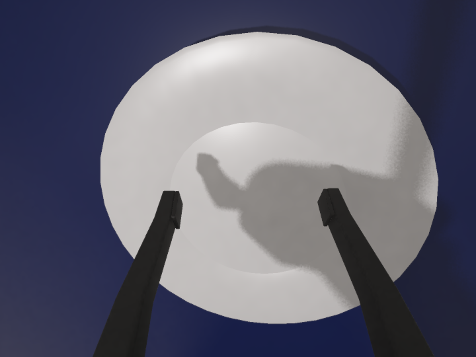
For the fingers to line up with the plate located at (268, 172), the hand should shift 13 millimeters to the right.
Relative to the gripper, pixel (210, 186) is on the left.
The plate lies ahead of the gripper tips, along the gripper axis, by 27 millimeters.
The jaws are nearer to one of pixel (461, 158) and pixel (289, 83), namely pixel (289, 83).
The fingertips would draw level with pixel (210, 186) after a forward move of 27 millimeters.
